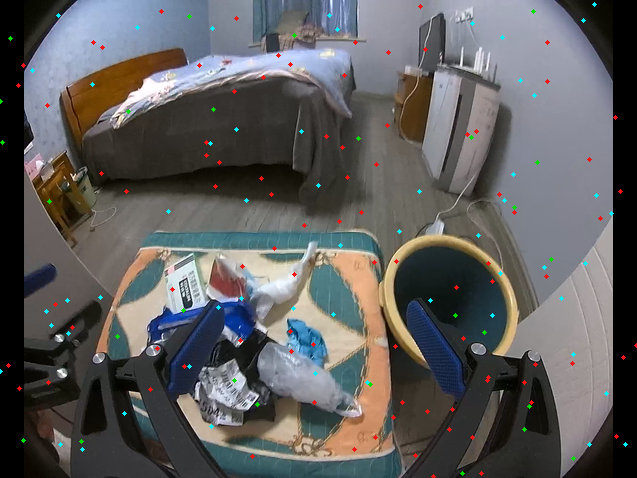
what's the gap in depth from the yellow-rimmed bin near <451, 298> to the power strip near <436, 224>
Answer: 26.3 cm
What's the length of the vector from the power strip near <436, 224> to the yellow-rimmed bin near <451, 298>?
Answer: 33.8 cm
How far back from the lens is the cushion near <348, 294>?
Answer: 33.5 cm
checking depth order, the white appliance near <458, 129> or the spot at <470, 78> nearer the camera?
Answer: The spot at <470, 78>
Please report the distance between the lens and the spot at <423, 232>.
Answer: 75.7 cm
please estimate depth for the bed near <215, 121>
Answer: 75.6 cm
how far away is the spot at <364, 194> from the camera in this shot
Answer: 92.6 cm
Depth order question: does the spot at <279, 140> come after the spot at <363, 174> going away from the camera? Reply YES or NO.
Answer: NO
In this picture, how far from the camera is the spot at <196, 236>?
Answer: 42.6 cm
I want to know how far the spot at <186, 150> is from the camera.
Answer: 86.7 cm
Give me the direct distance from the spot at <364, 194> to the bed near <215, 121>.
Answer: 68.8 cm
